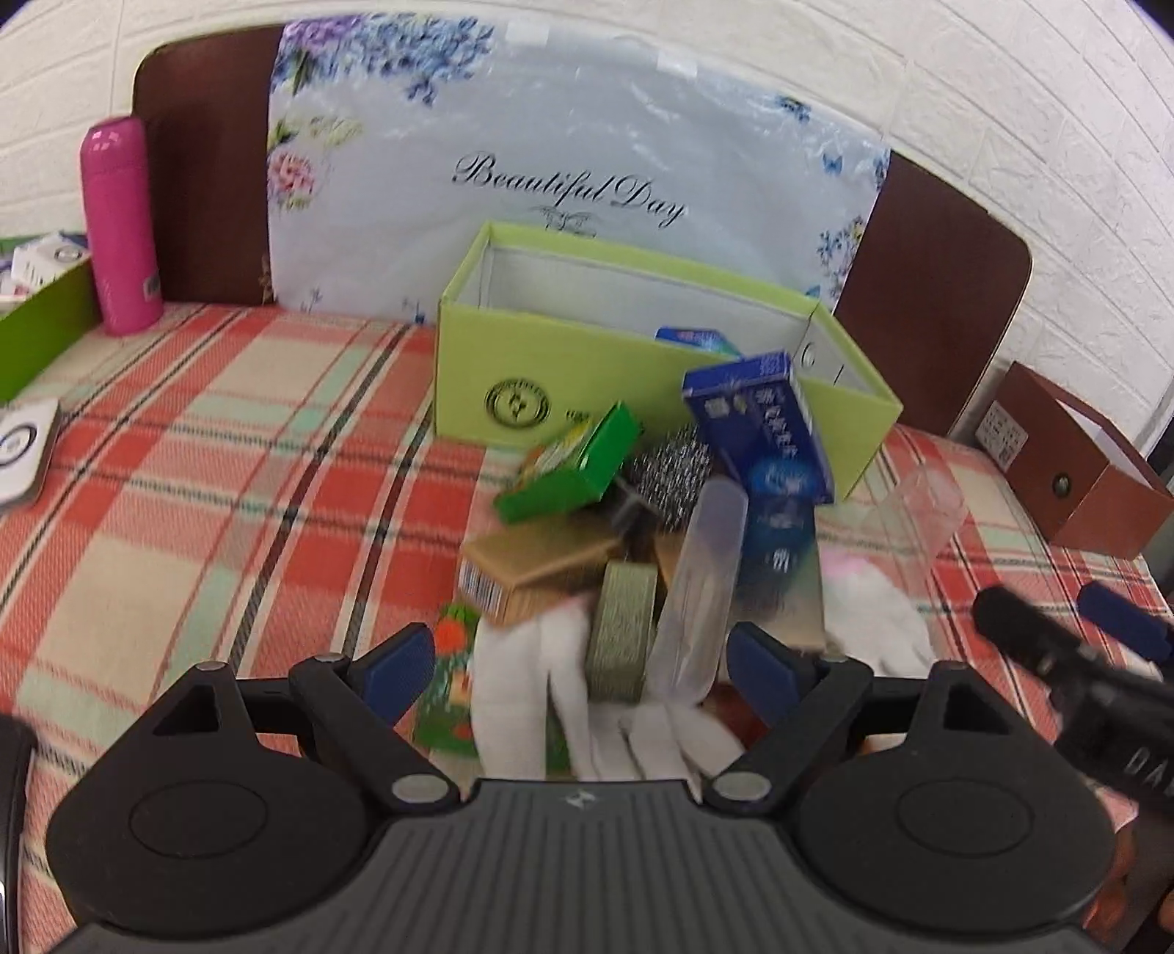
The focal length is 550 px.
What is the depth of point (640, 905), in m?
0.041
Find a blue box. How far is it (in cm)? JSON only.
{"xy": [748, 405], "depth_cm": 25.3}
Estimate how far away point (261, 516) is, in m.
0.245
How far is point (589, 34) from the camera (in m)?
0.278
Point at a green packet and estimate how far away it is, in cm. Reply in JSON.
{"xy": [564, 475], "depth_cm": 24.2}
